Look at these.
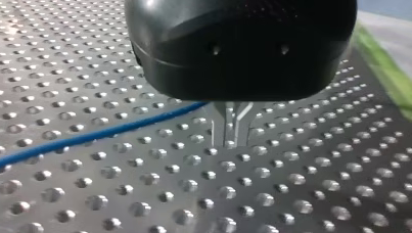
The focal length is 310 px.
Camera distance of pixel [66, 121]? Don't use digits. nineteen centimetres
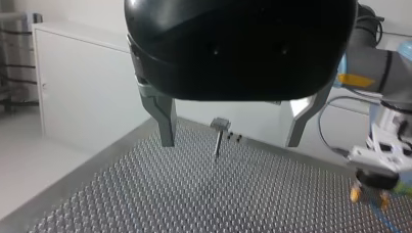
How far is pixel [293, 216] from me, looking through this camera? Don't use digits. sixty-six centimetres
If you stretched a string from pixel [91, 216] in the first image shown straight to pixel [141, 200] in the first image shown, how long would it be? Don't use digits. two centimetres
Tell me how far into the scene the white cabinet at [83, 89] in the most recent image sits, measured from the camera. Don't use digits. one hundred sixty-nine centimetres
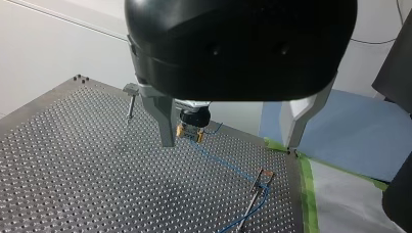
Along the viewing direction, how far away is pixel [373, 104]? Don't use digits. one hundred forty centimetres
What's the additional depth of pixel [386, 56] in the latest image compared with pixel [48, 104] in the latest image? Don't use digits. fifty-two centimetres
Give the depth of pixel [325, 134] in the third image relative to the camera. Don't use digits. one hundred twenty-one centimetres
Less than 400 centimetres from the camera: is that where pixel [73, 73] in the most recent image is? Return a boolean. true
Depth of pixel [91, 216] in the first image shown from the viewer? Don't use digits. fourteen centimetres
